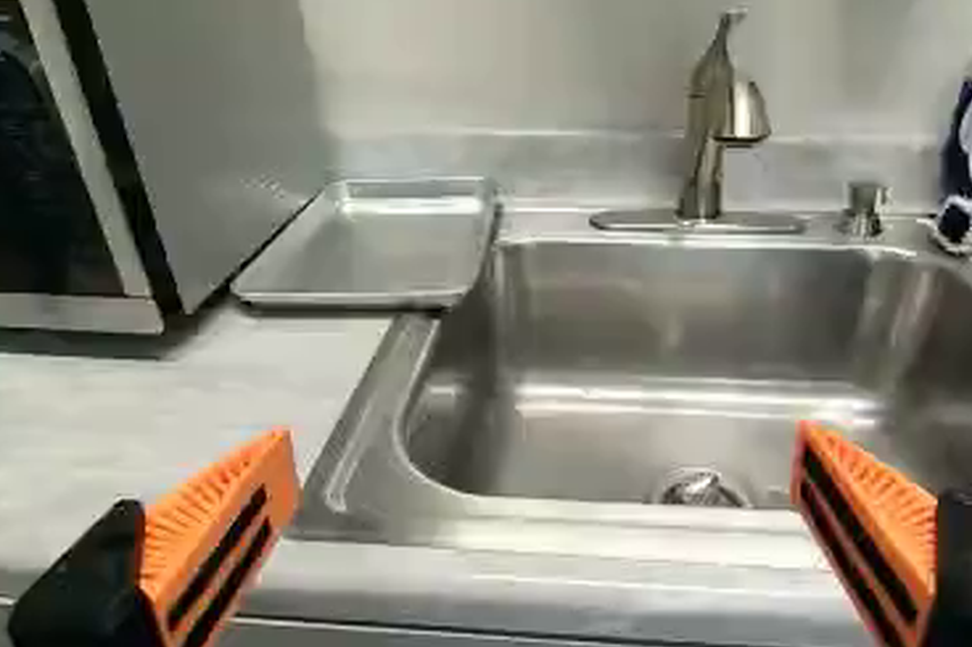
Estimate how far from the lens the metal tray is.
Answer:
around 75.8 cm
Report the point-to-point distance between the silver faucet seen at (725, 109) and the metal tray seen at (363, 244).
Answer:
around 44.3 cm
